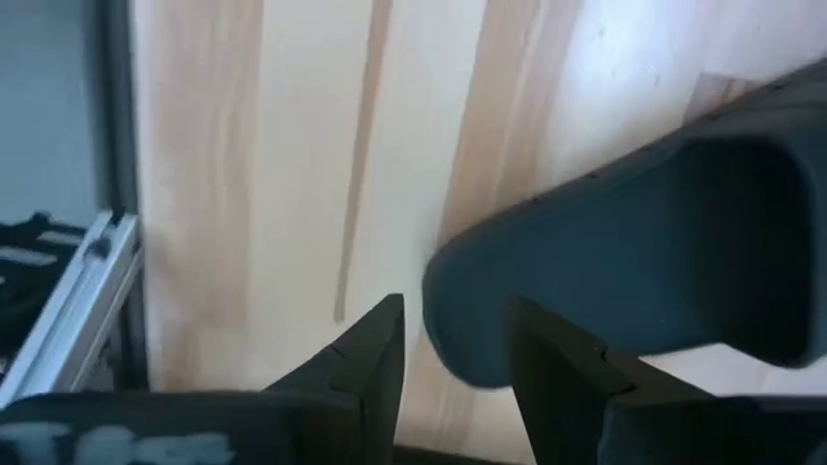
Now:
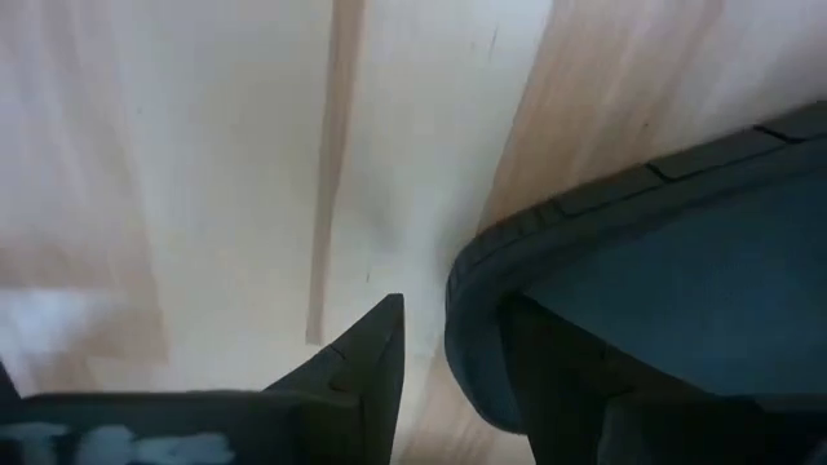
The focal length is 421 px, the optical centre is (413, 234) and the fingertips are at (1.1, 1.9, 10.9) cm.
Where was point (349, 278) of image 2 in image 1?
[364, 268]
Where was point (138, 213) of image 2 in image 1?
[249, 223]
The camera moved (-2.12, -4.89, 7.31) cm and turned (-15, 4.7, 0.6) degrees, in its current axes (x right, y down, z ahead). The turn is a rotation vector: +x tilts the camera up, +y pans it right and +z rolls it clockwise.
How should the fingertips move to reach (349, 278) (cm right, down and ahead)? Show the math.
Match in image 1: (364, 268)
Lens distortion: small
Without the rotation = (364, 268) rotated by (15, -4.7, -0.6) degrees = (327, 157)
Parallax in y = 157 - 278 = -121 px
Pixels from centre = 157 - 234 = -77 px
Depth = (focal length * move down - pixels from centre * move ahead) / parallax = (421 * (-4.89) - (-77) * 7.31) / (-121) = (-2058.69 - (-562.87)) / (-121) = -1495.82 / (-121) = 12.4 cm
Right of the camera = (x - centre x) * depth / focal length = (349 - 413) * 12.4 / 421 = -1.9 cm
Down from the camera = (y - centre y) * depth / focal length = (278 - 234) * 12.4 / 421 = 1.3 cm
From the fingertips = (right, down, depth) - fingertips = (-1.9, 1.3, 12.4) - (1.1, 1.9, 10.9) = (-3.0, -0.6, 1.5) cm
Would closing now pinch that exact spot? no
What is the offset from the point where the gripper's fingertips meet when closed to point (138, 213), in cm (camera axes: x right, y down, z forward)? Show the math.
Match in image 1: (249, 223)
Lens distortion: small
Without the rotation = (249, 223) rotated by (15, -4.7, -0.6) degrees = (199, 109)
Parallax in y = 109 - 213 = -104 px
Pixels from centre = 109 - 234 = -125 px
Depth = (focal length * move down - pixels from centre * move ahead) / parallax = (421 * (-4.89) - (-125) * 7.31) / (-104) = (-2058.69 - (-913.75)) / (-104) = -1144.94 / (-104) = 11.0 cm
Right of the camera = (x - centre x) * depth / focal length = (138 - 413) * 11.0 / 421 = -7.2 cm
Down from the camera = (y - centre y) * depth / focal length = (213 - 234) * 11.0 / 421 = -0.5 cm
From the fingertips = (right, down, depth) - fingertips = (-7.2, -0.5, 11.0) - (1.1, 1.9, 10.9) = (-8.3, -2.4, 0.1) cm
Would closing now pinch that exact spot? no
